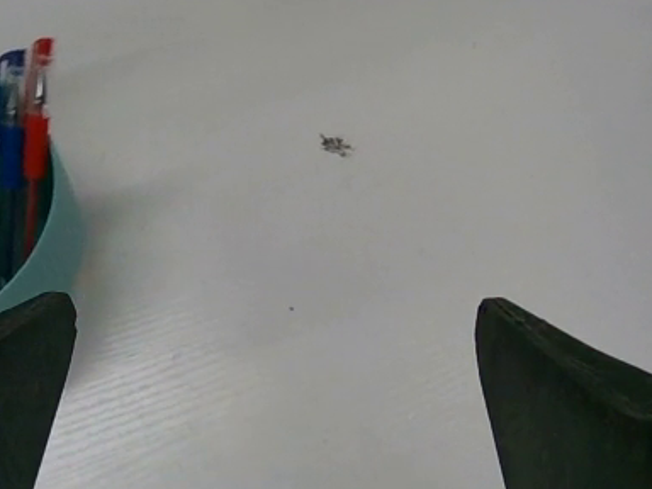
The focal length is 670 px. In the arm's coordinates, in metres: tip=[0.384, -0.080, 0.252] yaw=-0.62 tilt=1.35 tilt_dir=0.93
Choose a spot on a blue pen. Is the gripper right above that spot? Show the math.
Blue pen: pixel (9, 65)
Going straight down, the gripper lands at: (246, 460)
Gap right in the picture ≈ -0.117 m
Gap up in the picture ≈ 0.151 m
Picture right, in the arm's axes = (cos(yaw), sin(yaw)) = (cos(-0.62), sin(-0.62)) = (0.814, -0.581)
Picture up, in the arm's axes = (-sin(yaw), cos(yaw)) = (0.581, 0.814)
Move = gap right * picture right + gap up * picture up = -0.117 * (0.814, -0.581) + 0.151 * (0.581, 0.814) = (-0.008, 0.191) m
Goal = tip + move = (0.384, -0.080) + (-0.008, 0.191) = (0.376, 0.111) m
Distance to move = sqrt((-0.008)^2 + 0.191^2) = 0.191 m
Lined up (within 0.02 m)? 0.191 >= 0.02, so no
